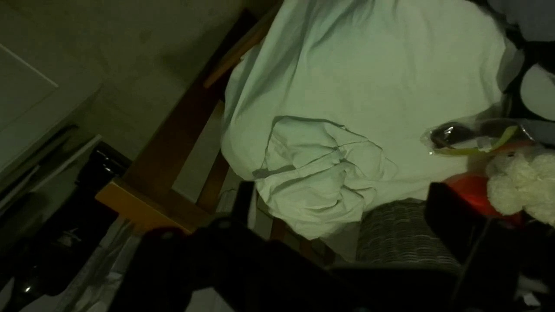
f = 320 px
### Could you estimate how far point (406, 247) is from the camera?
Estimated at 22.2 in.

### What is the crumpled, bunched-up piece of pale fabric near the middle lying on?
It is lying on a larger pale cloth that looks like a sheet.

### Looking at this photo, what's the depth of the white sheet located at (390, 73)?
About 18.7 in from the camera.

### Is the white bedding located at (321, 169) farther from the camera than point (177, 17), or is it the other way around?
Point (177, 17), it's more distant.

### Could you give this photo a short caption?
Dim view of rumpled pale bedding

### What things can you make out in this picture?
I can see pale fabric, a wooden frame, a dark woven item, a clear plastic wrapper with something dark in it, a fluffy cream-coloured object, something red and the dark shapes of a gripper.

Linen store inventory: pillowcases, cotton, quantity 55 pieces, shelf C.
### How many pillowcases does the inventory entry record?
The entry records 55 pieces.

